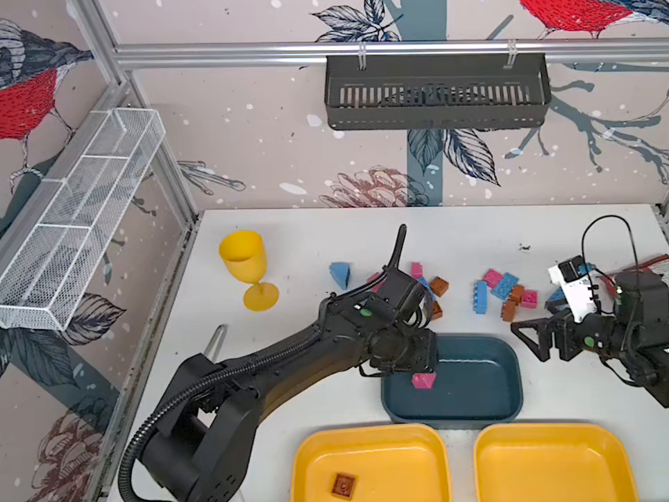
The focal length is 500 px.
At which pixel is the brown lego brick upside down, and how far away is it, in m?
(343, 485), 0.812 m
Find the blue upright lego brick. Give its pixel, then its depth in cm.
(481, 296), 106.2 cm
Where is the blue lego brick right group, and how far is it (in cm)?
(507, 281), 110.6 cm
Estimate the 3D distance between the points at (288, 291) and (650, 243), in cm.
85.1
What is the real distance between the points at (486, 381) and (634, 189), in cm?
64.6
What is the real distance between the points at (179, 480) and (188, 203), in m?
0.925
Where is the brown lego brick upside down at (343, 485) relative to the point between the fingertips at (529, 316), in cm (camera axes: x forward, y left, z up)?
-3.2, 30.9, -26.9
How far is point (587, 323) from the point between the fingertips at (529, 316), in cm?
11.8
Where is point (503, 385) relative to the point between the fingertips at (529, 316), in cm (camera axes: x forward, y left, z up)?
8.9, 2.7, -13.8
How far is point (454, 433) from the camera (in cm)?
88.4
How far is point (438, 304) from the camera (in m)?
1.062
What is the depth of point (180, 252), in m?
1.247
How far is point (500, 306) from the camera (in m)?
1.056
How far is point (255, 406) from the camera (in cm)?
46.1
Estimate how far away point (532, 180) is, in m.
1.242
